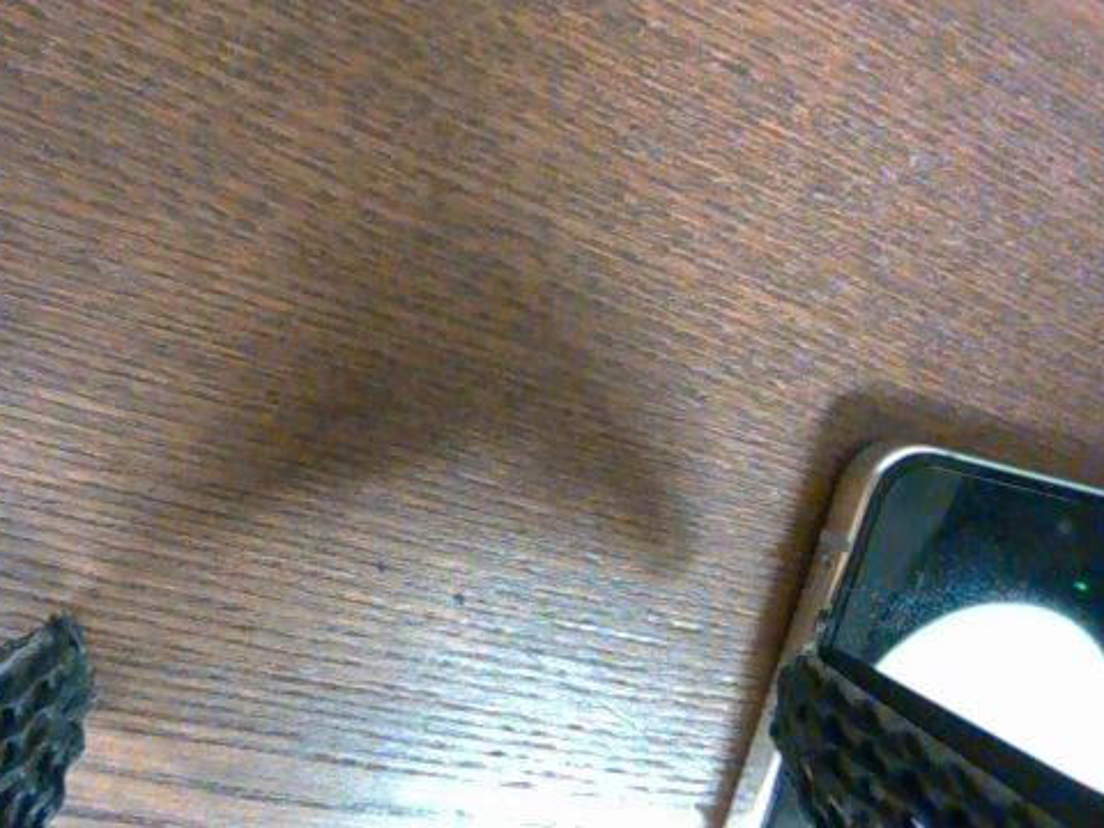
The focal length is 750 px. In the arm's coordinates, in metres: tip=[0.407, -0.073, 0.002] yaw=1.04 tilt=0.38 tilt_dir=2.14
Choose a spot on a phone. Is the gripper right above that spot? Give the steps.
Phone: at (994, 583)
Going straight down, the gripper lands at: (424, 639)
Offset right in the image ≈ 0.092 m
Offset up in the image ≈ 0.004 m
Image right, in the arm's axes = (cos(yaw), sin(yaw)) = (cos(1.04), sin(1.04)) = (0.506, 0.862)
Image up, in the arm's axes = (-sin(yaw), cos(yaw)) = (-0.862, 0.506)
Move = offset right × image right + offset up × image up = 0.092 × (0.506, 0.862) + 0.004 × (-0.862, 0.506) = (0.043, 0.081) m
Goal = tip + move = (0.407, -0.073) + (0.043, 0.081) = (0.450, 0.008) m
Distance to move = √(0.043² + 0.081²) = 0.092 m
Lined up (within 0.02 m)? 0.092 ≥ 0.02, so no
